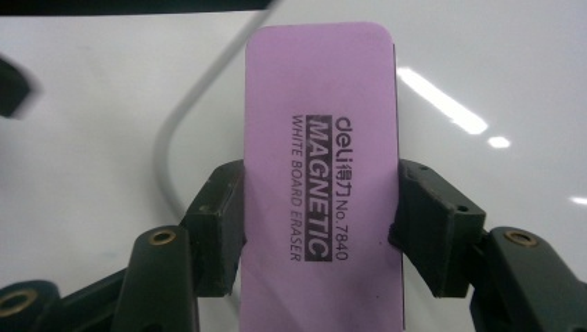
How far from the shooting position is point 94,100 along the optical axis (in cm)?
22.4

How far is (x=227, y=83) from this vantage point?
0.160m

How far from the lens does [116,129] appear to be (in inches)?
8.38

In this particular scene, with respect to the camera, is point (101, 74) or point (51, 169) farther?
point (101, 74)

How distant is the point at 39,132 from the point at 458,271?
0.796ft

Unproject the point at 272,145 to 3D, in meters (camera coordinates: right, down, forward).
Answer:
(-0.007, -0.006, 0.096)

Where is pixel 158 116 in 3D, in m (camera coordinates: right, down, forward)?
(-0.104, -0.038, 0.232)

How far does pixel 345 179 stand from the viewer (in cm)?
9.5

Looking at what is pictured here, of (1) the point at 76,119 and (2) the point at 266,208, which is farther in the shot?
(1) the point at 76,119

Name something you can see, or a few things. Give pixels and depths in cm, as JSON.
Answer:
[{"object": "purple magnetic whiteboard eraser", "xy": [321, 181], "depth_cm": 9.5}]

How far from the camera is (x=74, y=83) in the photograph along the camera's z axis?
0.748 ft

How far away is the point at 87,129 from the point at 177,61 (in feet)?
0.368

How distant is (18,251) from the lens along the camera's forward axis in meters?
0.149

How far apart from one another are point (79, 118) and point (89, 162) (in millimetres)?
42

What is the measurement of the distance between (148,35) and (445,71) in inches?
10.70

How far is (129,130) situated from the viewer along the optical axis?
0.707 ft

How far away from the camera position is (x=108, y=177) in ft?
0.615

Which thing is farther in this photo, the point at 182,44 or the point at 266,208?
the point at 182,44
